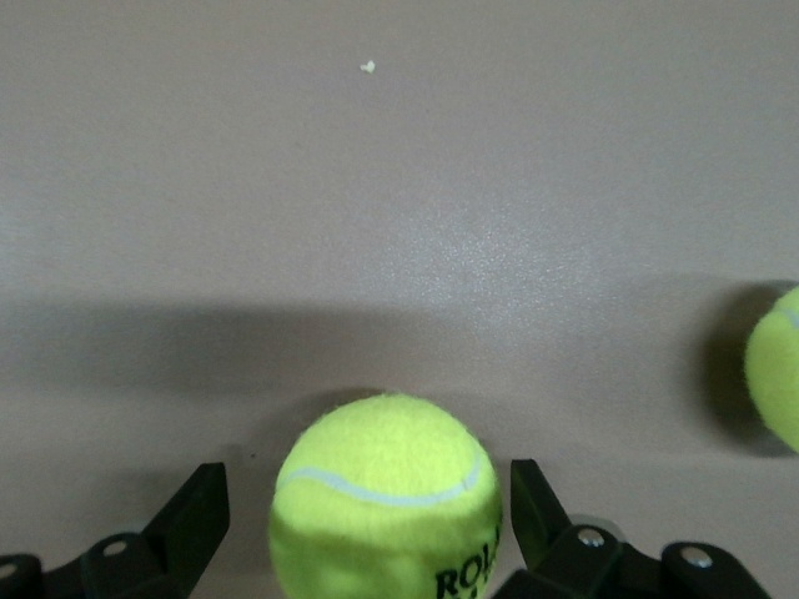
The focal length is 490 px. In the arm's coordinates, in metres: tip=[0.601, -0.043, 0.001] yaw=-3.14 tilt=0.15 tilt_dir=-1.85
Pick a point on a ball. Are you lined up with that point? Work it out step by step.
Ball: at (388, 494)
Going straight down, the gripper lands at: (370, 477)
Offset right in the picture ≈ 0.005 m
Offset up in the picture ≈ 0.012 m, after correcting for the viewing angle (in raw pixels, the point is below the landing spot)
Picture right, in the arm's axes = (cos(yaw), sin(yaw)) = (cos(-3.14), sin(-3.14)) = (-1.000, -0.002)
Picture up, in the arm's axes = (-sin(yaw), cos(yaw)) = (0.002, -1.000)
Move = offset right · picture right + offset up · picture up = 0.005 · (-1.000, -0.002) + 0.012 · (0.002, -1.000) = (-0.005, -0.012) m
Target = tip + move = (0.601, -0.043) + (-0.005, -0.012) = (0.596, -0.055) m
Length of the move = √((-0.005)² + (-0.012)²) = 0.013 m
Lined up (within 0.02 m)? 0.013 < 0.02, so yes
